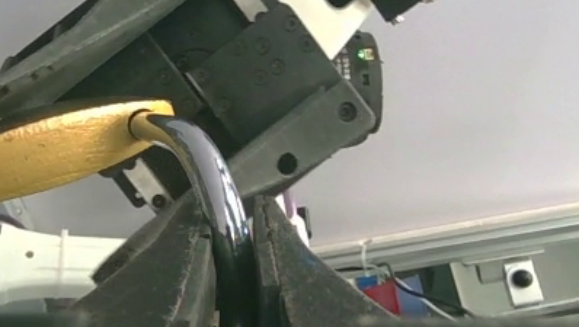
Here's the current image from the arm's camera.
Tell me the distance from the viewpoint to pixel (237, 249). I need it in m.

0.122

0.12m: is pixel (259, 95) farther than that from the camera? Reply YES or NO.

YES

Along the viewing direction, how far away is pixel (73, 148)? I need it in m.

0.164

What's the distance from my viewpoint to pixel (419, 34)? I need it in m.

0.730

Give the depth of pixel (0, 298) relative to the camera. I need it in m.

0.529

From where this photo was taken, how far away is pixel (278, 144)? I need it in m.

0.226

